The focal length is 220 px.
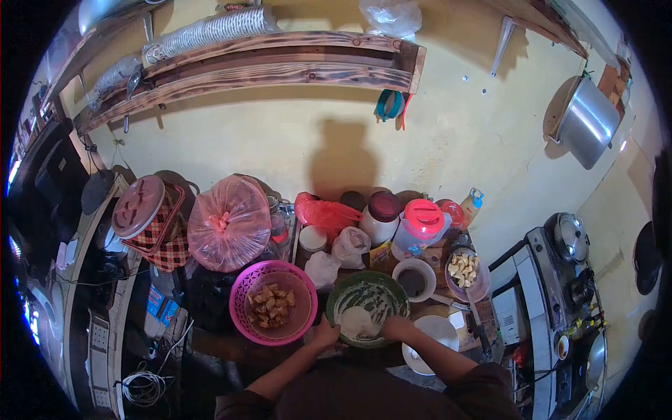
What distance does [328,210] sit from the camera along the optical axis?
25.56 inches

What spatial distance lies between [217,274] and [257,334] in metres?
0.215

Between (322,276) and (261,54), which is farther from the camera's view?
(322,276)

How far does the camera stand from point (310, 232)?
69.7cm

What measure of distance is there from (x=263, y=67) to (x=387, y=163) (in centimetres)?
51.0

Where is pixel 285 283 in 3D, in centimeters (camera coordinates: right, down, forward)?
(-17.3, 24.9, 63.5)

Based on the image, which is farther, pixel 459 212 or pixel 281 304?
pixel 459 212

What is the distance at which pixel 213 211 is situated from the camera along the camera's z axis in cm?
58.3

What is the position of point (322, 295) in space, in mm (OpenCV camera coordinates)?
(-52, 260, 581)

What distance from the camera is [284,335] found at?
0.530 meters

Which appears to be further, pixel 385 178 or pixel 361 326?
pixel 385 178

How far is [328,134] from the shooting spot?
61.7 centimetres

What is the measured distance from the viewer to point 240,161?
2.277 feet

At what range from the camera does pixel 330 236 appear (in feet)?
2.313

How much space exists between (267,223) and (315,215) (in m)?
0.151

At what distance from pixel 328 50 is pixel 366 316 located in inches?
29.39

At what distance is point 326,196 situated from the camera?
81.1 cm

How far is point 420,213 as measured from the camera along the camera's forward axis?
0.598 metres

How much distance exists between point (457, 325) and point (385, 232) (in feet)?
1.427

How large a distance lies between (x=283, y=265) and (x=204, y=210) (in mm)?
305

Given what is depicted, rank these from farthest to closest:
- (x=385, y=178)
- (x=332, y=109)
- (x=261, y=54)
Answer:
(x=385, y=178) → (x=332, y=109) → (x=261, y=54)

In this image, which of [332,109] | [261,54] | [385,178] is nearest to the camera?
[261,54]

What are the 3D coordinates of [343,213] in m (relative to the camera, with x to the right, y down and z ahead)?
(0.010, 0.028, 0.670)
